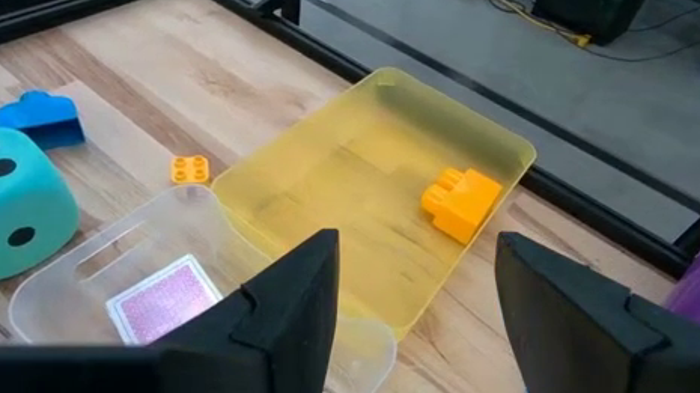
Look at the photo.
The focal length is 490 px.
How wide is the orange brick at (458, 199) where the fingers would close on it?
a. 58 millimetres
b. 40 millimetres
c. 27 millimetres
a. 58 millimetres
Need depth of the yellow tray from the camera.
a. 106 millimetres
b. 296 millimetres
c. 495 millimetres
d. 177 millimetres
c. 495 millimetres
